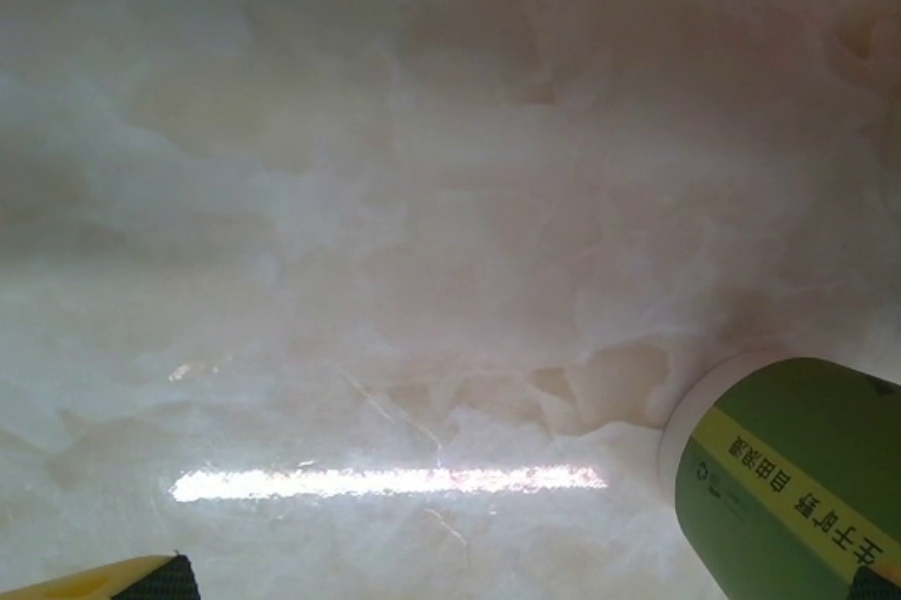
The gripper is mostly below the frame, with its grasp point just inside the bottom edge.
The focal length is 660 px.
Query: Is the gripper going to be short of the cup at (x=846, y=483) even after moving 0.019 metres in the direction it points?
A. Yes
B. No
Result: A
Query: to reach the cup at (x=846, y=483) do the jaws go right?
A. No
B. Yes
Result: B
